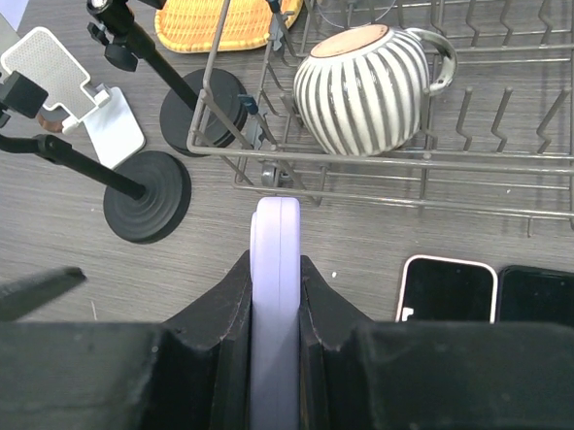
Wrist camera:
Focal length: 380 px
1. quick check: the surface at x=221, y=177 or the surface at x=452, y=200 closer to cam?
the surface at x=452, y=200
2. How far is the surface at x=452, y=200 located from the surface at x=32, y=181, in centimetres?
52.6 cm
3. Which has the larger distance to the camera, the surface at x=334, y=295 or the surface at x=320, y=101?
the surface at x=320, y=101
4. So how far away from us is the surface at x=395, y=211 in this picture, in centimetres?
36.1 cm
